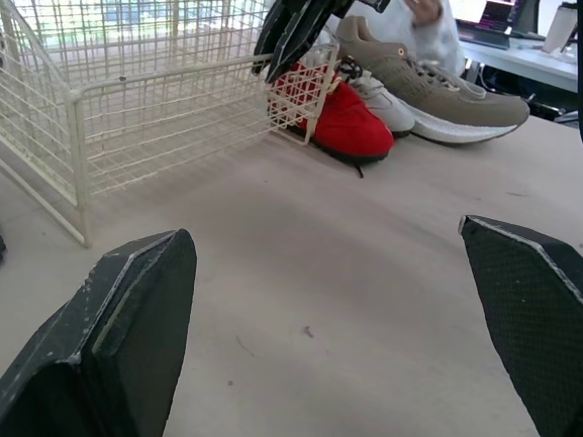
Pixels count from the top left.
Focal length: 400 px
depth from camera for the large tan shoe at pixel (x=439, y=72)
47.0 centimetres.

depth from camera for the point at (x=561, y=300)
6.6 centimetres.

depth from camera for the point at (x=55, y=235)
25.1 centimetres.

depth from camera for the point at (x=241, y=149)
38.2 centimetres.

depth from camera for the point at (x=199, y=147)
37.0 centimetres.

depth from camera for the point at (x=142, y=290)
6.7 centimetres.

